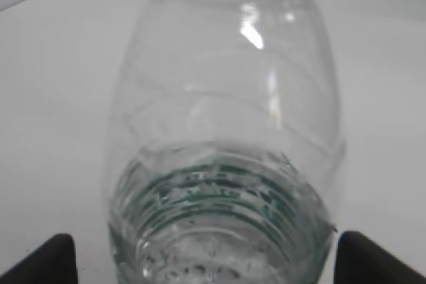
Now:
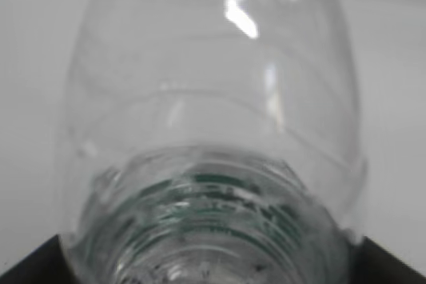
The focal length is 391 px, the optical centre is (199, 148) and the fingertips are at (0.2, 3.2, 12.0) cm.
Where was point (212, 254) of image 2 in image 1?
[219, 236]
